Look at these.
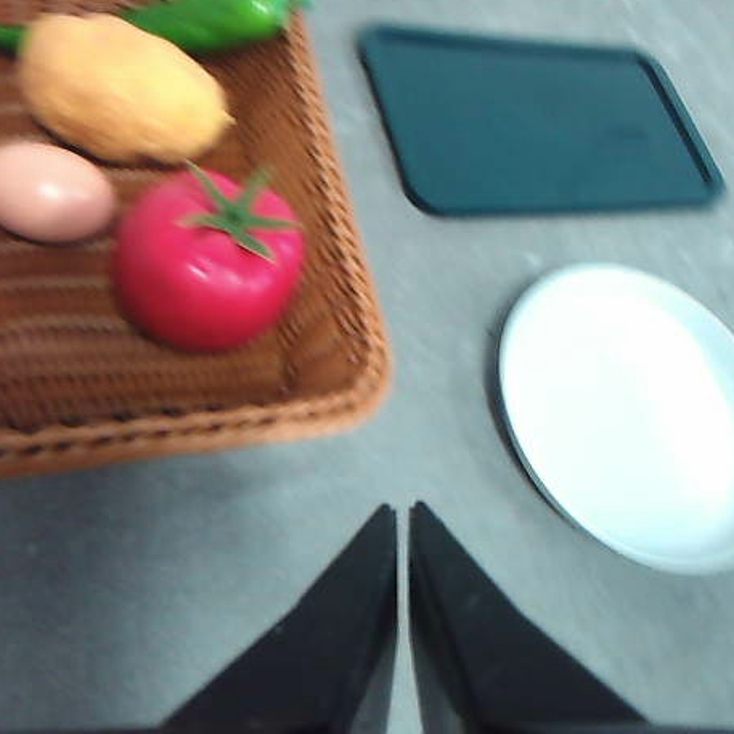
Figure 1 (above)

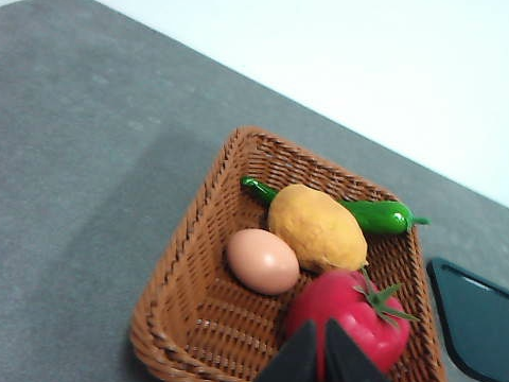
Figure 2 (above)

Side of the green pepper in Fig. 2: right.
